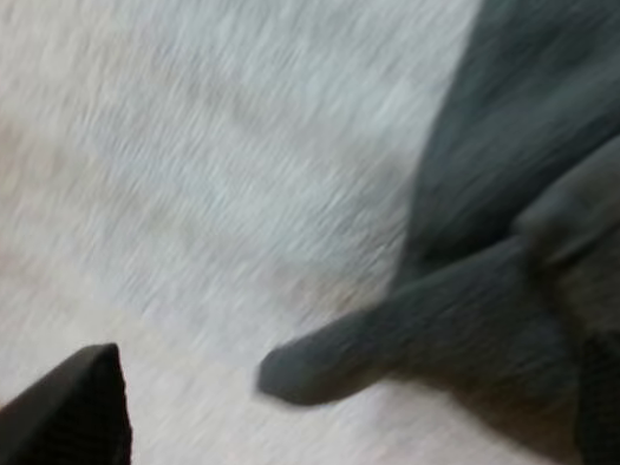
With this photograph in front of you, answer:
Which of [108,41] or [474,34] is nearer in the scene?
[474,34]

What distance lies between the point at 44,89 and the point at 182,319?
99 mm

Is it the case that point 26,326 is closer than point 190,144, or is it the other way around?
point 190,144

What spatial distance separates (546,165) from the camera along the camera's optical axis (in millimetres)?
172

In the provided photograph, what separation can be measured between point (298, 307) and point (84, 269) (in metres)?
0.09

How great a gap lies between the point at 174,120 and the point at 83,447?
0.544 ft

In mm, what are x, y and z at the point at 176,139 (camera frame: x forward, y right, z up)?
(243, -45, 31)

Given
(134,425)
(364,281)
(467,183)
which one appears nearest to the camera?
(467,183)

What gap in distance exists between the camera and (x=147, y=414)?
261 mm

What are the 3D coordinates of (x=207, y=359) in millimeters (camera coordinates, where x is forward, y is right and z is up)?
(248, -35, -44)

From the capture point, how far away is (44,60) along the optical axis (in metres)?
0.26

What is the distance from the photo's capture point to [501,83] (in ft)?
0.64

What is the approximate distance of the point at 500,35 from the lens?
0.633 feet

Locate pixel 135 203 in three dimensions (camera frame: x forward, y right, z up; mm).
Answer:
(253, -61, 10)

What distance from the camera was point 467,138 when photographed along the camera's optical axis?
0.19m

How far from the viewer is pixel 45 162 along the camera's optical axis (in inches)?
10.57

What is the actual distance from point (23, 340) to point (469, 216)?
0.19 metres

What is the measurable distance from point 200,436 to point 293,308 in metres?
0.06

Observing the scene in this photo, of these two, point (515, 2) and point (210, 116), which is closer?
point (515, 2)

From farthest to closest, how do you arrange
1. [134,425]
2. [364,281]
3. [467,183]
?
[134,425], [364,281], [467,183]

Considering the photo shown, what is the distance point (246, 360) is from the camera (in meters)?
0.24

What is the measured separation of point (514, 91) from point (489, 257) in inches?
1.84

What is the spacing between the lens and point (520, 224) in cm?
17.0
